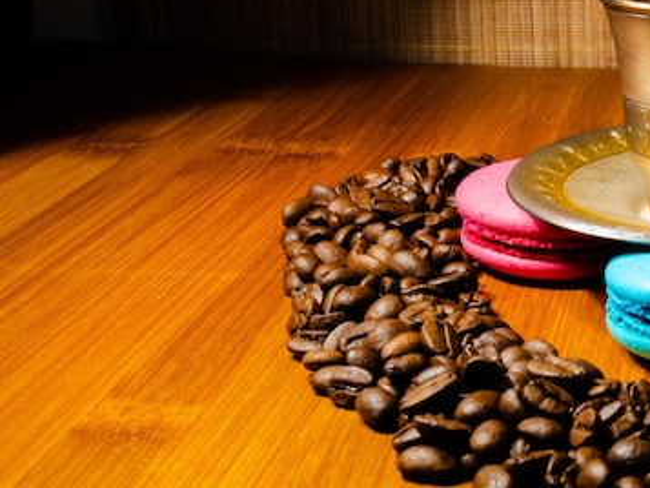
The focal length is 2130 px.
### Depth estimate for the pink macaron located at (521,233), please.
499 millimeters

